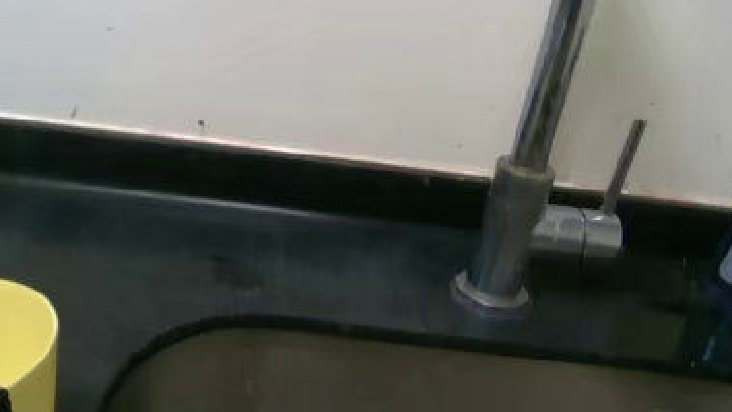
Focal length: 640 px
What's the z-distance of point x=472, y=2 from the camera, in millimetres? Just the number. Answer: 467
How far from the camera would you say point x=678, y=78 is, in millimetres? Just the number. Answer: 496
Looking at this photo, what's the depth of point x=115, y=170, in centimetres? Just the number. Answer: 49.2
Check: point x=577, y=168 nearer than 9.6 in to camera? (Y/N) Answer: N
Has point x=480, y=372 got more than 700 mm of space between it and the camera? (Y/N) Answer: N
